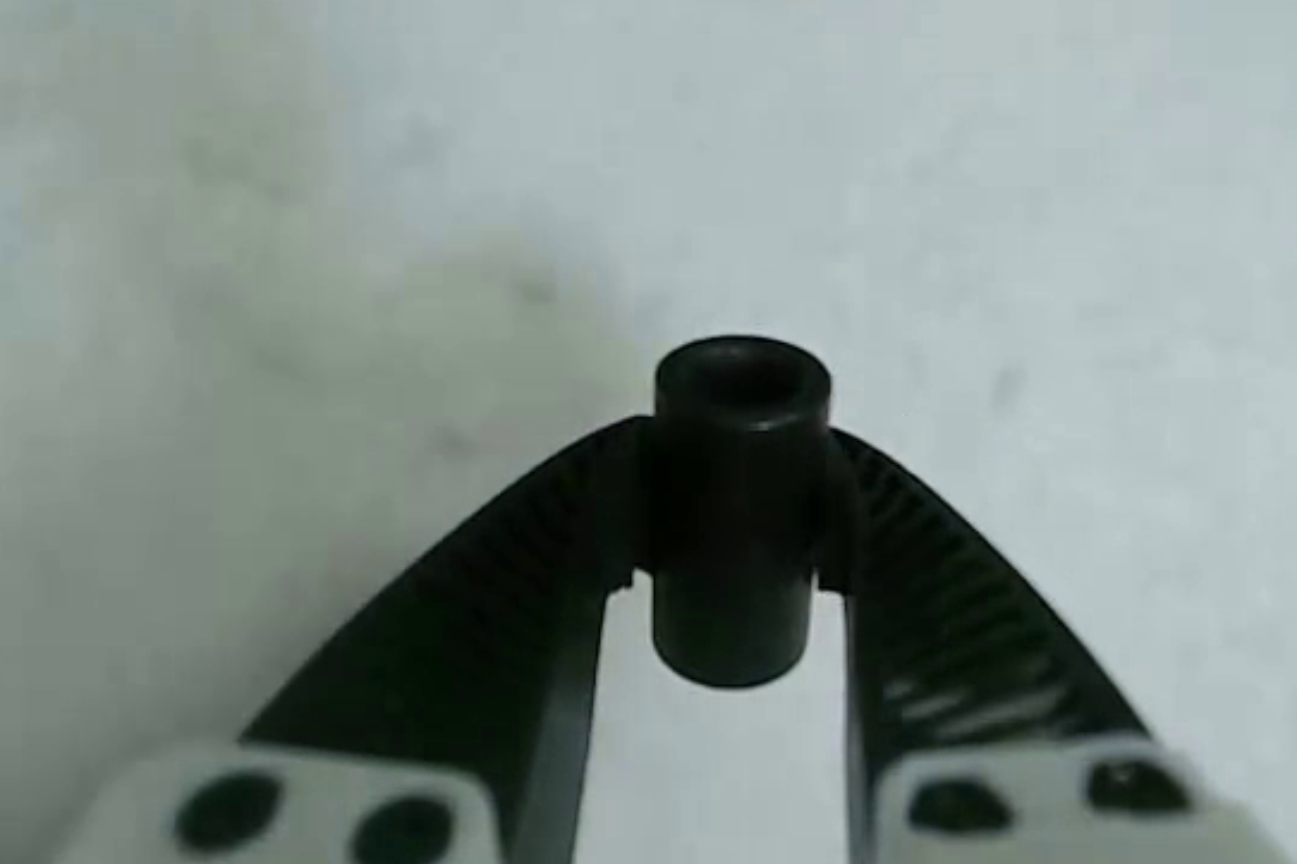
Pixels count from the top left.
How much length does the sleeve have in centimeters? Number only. 4.3
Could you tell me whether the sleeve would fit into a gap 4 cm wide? Yes.
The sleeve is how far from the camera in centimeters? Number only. 12.0
